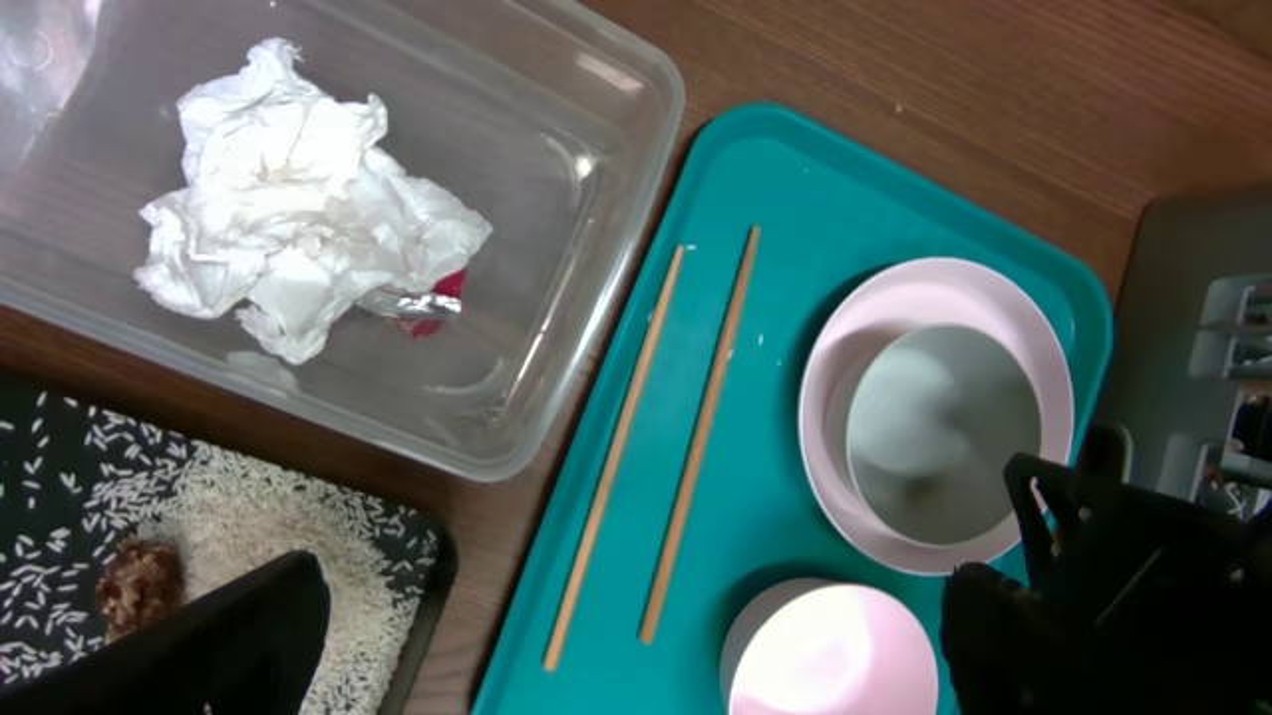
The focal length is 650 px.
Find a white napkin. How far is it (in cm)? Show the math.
Pixel: (303, 225)
Edges: (179, 310), (387, 126)
Apparent span = √((387 - 179)² + (310 - 126)²) = 278 px
True span ≈ 11.5 cm
Depth = focal length × true span / apparent span = 650 × 11.5 / 278 = 26.9 cm
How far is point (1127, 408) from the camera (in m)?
0.402
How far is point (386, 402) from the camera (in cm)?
32.5
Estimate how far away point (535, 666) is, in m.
0.341
